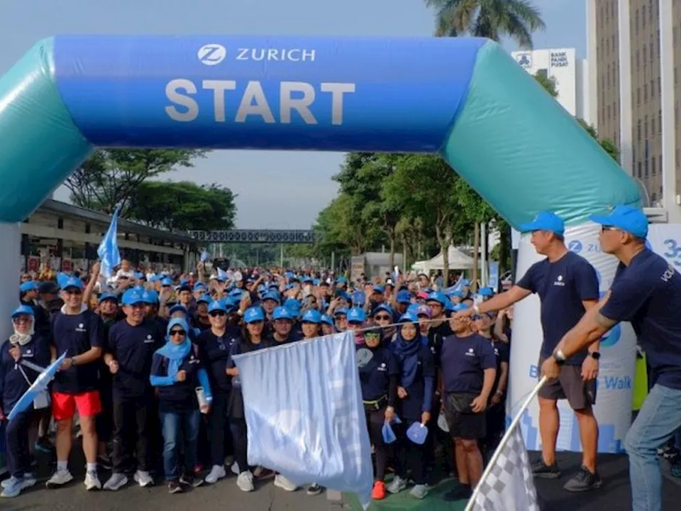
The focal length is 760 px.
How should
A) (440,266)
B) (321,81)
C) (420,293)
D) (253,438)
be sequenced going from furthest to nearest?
(440,266) > (420,293) > (321,81) > (253,438)

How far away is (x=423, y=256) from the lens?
1741 inches

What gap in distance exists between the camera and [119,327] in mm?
5867

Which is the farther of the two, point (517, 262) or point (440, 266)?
point (440, 266)

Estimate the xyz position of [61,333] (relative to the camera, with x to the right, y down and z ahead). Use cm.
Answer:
(-216, 61, 576)

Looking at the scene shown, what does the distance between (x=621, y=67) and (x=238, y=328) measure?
4894cm

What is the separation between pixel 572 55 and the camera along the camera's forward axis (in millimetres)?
79027

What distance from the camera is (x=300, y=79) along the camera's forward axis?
5.75 m

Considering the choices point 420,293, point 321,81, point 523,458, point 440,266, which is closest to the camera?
point 523,458

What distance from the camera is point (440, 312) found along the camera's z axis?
7266 mm

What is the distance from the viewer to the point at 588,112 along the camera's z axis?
191ft

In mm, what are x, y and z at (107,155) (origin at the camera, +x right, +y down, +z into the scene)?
(-10935, -4679, 34981)

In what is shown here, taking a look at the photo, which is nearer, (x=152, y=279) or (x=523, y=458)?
(x=523, y=458)

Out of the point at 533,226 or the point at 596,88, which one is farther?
the point at 596,88

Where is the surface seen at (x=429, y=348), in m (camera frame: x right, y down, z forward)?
(0.70, 0.73, 5.97)

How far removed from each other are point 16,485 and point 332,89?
3.82m

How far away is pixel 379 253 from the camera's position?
172ft

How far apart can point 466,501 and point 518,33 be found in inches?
817

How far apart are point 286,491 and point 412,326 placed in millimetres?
1591

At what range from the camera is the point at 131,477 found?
5965 mm

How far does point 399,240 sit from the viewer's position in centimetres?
3962

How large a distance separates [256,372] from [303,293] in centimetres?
679

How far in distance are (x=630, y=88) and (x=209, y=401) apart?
48.5m
